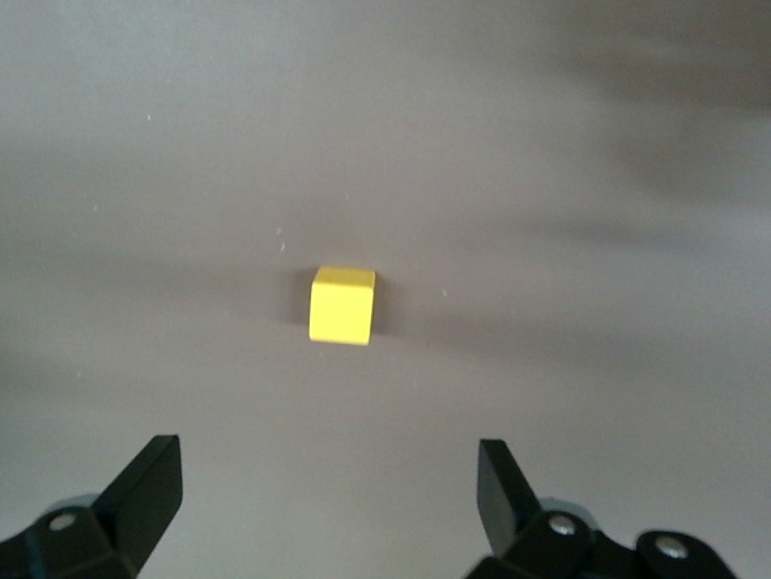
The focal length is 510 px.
Would the yellow block remain out ahead of the end effector after it moves 0.6 metres forward?
nope

To have my jaws aim straight at the yellow block, which way in my camera view: up or down?
up

